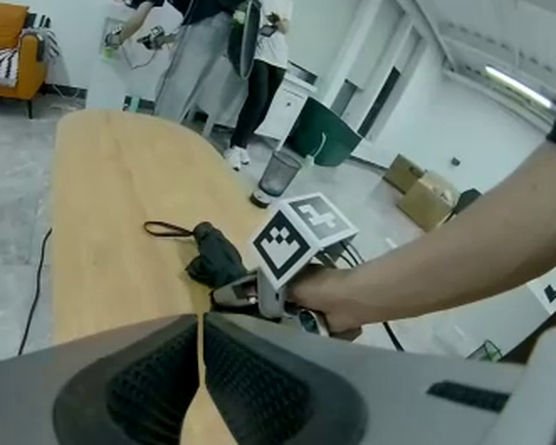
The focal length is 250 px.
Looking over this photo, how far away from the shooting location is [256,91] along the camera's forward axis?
1.768 meters

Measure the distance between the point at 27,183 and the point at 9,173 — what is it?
0.393 feet

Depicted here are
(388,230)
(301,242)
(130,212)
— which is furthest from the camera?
(388,230)

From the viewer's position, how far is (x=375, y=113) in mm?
4520

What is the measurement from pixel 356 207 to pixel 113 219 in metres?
2.446

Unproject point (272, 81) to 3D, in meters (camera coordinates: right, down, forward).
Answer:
(0.007, -1.096, 1.850)

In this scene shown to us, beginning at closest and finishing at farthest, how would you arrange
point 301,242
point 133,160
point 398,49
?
point 301,242, point 133,160, point 398,49

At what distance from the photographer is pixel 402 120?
4.726 m

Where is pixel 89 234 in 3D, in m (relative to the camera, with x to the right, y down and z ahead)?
(-0.286, 0.024, 0.322)

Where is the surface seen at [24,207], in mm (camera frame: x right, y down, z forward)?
(-962, -38, 667)

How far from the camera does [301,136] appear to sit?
9.698 feet

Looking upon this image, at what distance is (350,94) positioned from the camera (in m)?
3.981

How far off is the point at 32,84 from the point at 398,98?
5122mm

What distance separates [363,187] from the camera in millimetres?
3361

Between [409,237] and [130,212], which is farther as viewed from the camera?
[409,237]

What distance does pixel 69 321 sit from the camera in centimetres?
22.4

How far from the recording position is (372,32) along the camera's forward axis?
318.6 cm

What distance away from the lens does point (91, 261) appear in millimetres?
294

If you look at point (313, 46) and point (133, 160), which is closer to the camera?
point (133, 160)

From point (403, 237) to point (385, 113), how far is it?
9.347 feet

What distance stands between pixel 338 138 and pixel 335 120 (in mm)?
299

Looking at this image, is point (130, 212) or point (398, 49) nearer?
point (130, 212)

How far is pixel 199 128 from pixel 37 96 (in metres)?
1.453
